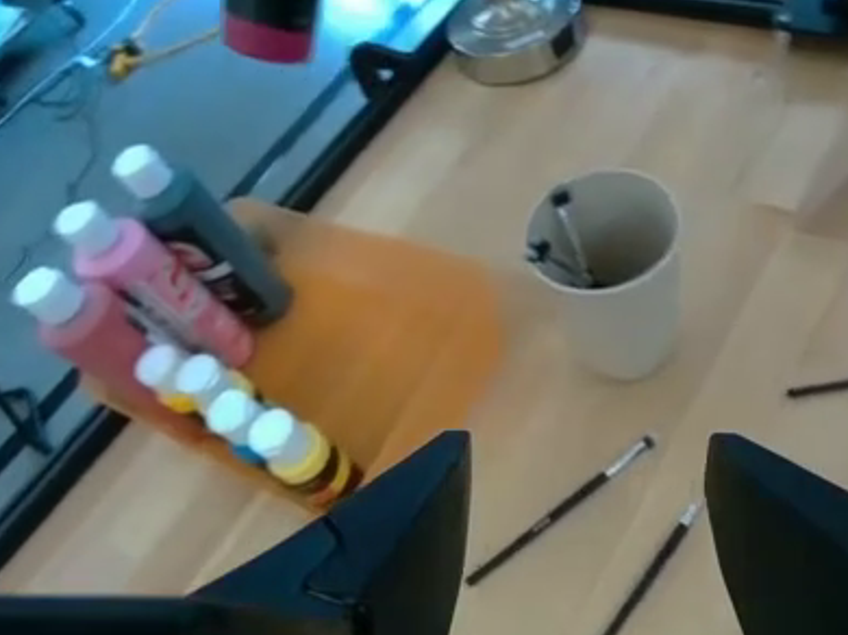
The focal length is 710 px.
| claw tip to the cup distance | 10.6 inches |
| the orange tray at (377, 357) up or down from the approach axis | Down |
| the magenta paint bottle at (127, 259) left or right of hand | Left |
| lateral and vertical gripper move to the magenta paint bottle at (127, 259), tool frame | 10.2 inches left / 1.9 inches down |
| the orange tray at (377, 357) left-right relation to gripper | Left |
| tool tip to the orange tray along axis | 15.3 inches |
